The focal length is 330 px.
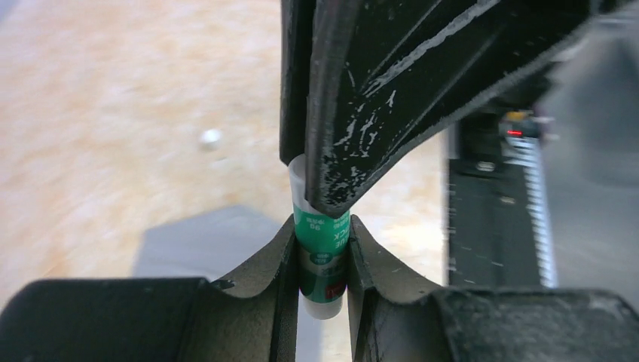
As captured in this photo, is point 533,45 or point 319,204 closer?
point 533,45

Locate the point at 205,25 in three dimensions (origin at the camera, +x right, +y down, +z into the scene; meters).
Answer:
(-0.194, -0.253, 0.525)

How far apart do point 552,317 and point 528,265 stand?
17.31 inches

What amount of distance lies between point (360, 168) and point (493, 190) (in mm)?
408

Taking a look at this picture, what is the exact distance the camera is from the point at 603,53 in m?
0.55

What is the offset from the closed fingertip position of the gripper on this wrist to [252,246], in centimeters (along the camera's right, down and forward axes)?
(-8.7, 5.9, 23.8)

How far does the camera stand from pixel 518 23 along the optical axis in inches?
2.94

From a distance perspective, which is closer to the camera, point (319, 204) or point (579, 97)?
point (319, 204)

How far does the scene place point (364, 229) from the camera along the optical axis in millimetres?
126

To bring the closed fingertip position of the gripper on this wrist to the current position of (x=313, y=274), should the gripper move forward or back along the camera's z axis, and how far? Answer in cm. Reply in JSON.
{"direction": "back", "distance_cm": 2.9}

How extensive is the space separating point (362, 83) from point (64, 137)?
0.51m

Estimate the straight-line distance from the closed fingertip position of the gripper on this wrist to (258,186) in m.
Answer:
0.28

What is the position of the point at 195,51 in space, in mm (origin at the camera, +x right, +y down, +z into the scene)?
(-201, -201, 503)

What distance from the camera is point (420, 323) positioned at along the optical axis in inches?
1.77

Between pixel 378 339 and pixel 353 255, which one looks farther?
pixel 353 255

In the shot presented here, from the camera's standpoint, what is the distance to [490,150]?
1.505 feet

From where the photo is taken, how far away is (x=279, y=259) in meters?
0.09

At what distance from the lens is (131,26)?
51.5 cm

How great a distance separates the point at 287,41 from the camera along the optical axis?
0.268ft

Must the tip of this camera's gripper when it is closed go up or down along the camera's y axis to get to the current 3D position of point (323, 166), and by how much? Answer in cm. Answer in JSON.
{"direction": "up", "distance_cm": 2.3}

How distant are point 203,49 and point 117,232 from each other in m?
0.30

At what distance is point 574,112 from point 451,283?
34.9 cm

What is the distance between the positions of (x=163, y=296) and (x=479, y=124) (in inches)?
20.04

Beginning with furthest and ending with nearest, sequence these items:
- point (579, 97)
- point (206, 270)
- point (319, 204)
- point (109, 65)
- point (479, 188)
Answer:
point (579, 97)
point (109, 65)
point (479, 188)
point (206, 270)
point (319, 204)

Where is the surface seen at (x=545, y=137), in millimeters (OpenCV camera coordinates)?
(325, -64, 474)

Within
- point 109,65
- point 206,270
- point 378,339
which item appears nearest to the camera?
point 378,339

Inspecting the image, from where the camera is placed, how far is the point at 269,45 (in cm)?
51.7
